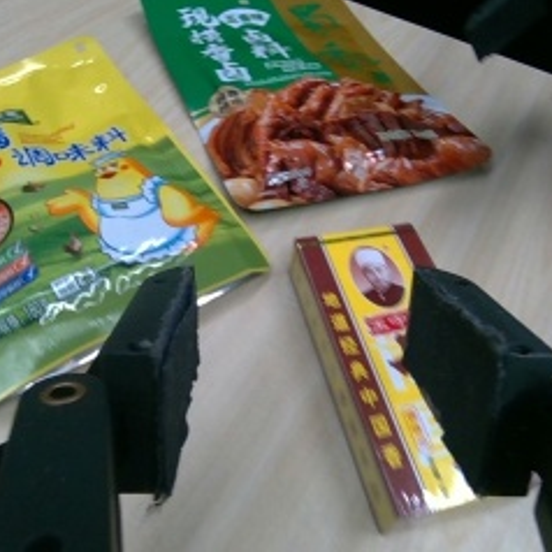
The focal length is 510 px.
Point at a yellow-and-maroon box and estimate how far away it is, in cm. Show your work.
Location: (353, 267)
Edges: (349, 233), (444, 510)
Span in the image = √((444 − 349)² + (510 − 233)²) = 293 px
Actual span ≈ 11.7 cm
Distance = focal length × actual span ÷ span in the image = 510 × 11.7 ÷ 293 = 20.4 cm
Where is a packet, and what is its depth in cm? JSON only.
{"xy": [35, 193], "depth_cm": 22.9}
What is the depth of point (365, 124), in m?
0.30
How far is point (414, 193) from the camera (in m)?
0.28
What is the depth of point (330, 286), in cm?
21.1
